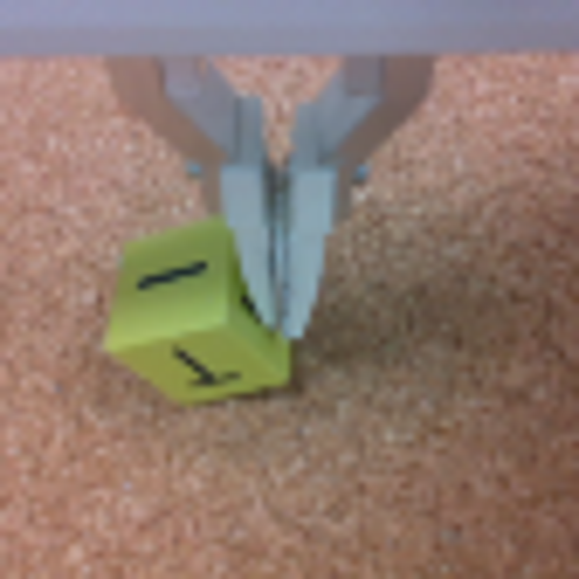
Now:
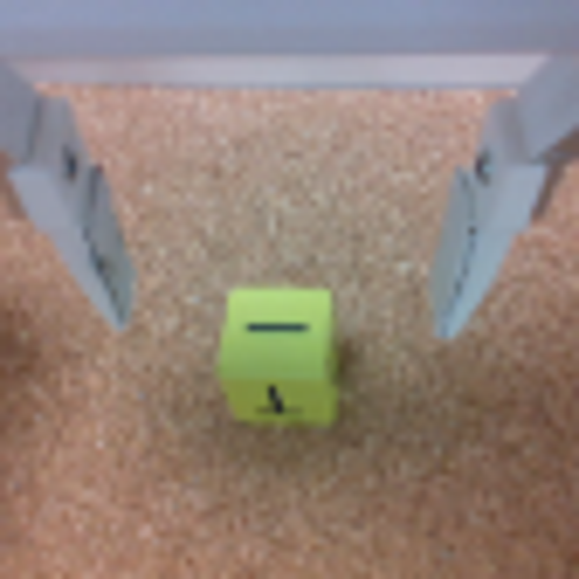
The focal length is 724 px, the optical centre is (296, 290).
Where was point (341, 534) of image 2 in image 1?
[317, 529]
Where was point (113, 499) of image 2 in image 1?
[33, 519]
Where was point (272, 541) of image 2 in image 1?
[232, 548]
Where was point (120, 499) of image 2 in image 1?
[41, 518]
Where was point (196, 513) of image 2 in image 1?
[135, 524]
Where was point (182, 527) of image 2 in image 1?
[119, 544]
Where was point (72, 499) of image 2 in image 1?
out of view
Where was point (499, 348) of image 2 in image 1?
[491, 269]
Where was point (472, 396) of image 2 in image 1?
[463, 333]
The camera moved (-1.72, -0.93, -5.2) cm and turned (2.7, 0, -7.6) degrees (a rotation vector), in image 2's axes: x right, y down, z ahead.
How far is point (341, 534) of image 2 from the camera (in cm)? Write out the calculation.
In image 1: (317, 529)
Lens distortion: small
Corrected for the turn = (317, 529) rotated by (-2.7, 0, 7.6) degrees = (283, 568)
Disparity in x = 283 - 341 = -58 px
Pixels from centre = 283 - 296 = -13 px
Depth = (focal length × move right - pixels from centre × move ahead) / disparity = (724 × (-1.72) - (-13) × (-5.2)) / (-58) = (-1245.28 - 67.6) / (-58) = -1312.88 / (-58) = 22.6 cm
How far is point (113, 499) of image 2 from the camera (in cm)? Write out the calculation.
In image 1: (33, 519)
Lens distortion: small
Corrected for the turn = (33, 519) rotated by (-2.7, 0, 7.6) degrees = (-2, 519)
Disparity in x = -2 - 113 = -115 px
Pixels from centre = -2 - 296 = -298 px
Depth = (focal length × move right - pixels from centre × move ahead) / disparity = (724 × (-1.72) - (-298) × (-5.2)) / (-115) = (-1245.28 - 1549.6) / (-115) = -2794.88 / (-115) = 24.3 cm
